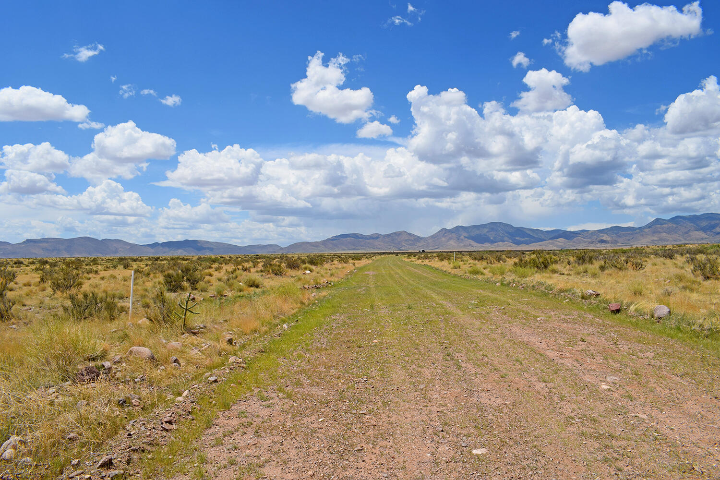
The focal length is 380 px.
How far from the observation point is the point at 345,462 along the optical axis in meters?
4.75

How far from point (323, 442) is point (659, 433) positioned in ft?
15.0

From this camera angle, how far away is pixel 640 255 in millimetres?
46250

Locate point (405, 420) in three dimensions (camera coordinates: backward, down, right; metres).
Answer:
(-5.88, 2.76, 0.70)

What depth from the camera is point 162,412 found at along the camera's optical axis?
6.54 meters

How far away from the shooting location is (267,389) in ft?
25.2

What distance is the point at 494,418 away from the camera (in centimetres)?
580

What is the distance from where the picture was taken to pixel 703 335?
10.1 metres

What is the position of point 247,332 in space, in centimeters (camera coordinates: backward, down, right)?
(-1282, 308, -376)

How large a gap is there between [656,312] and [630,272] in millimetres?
16361

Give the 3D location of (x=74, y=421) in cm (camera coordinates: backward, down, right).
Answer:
(-558, 263, -415)

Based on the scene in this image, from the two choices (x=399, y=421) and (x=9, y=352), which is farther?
(x=9, y=352)

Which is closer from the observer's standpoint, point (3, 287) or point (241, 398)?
point (241, 398)

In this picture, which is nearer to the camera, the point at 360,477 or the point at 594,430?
the point at 360,477

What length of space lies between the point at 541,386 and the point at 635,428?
5.86ft

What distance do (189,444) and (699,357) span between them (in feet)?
34.1

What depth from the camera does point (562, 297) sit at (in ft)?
58.3

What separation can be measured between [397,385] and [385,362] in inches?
61.0

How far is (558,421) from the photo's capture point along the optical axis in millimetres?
5633

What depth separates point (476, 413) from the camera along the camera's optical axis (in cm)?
602

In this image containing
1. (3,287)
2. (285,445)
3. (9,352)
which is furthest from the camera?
(3,287)

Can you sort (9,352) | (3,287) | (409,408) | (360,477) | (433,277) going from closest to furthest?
(360,477) → (409,408) → (9,352) → (3,287) → (433,277)

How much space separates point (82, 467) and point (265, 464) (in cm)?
226
